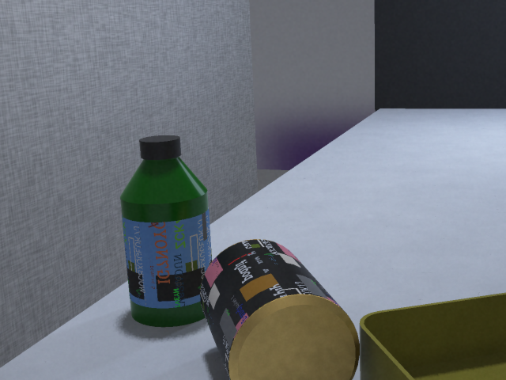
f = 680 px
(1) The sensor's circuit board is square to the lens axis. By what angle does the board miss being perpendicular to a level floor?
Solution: Around 14 degrees.
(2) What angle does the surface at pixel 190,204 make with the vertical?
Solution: Around 0 degrees.
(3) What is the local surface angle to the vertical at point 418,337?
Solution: Around 0 degrees.
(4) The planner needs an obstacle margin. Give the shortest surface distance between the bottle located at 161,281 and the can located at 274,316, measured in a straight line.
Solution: Around 1.5 in.
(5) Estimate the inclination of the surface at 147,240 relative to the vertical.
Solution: Around 0 degrees.
